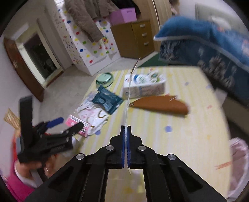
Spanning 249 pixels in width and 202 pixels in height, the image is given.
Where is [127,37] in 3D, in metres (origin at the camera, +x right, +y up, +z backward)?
(0.022, 0.958, -1.096)

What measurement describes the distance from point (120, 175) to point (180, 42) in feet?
1.805

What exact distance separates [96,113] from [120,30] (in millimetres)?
1363

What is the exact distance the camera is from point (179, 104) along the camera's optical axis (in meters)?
0.191

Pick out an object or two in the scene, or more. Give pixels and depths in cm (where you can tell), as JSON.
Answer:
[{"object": "pink-lined bin", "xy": [238, 163]}, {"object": "table", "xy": [179, 124], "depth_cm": 18.6}]

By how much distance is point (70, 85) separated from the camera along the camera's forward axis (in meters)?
1.459

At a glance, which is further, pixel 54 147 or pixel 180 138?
pixel 180 138

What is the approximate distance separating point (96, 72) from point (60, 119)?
1.323m

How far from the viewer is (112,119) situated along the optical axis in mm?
243

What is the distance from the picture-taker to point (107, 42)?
122.8 cm

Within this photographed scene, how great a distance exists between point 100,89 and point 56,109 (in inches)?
49.97

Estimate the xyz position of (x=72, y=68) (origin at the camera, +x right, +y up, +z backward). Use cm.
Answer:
(-136.3, 94.5, -206.9)

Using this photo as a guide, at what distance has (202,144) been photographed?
14.0 cm

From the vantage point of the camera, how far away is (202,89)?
0.723 ft

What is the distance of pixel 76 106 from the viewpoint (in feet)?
3.366

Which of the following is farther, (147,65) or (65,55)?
(65,55)

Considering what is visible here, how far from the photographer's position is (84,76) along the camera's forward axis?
4.814 ft

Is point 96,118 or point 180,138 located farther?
point 96,118
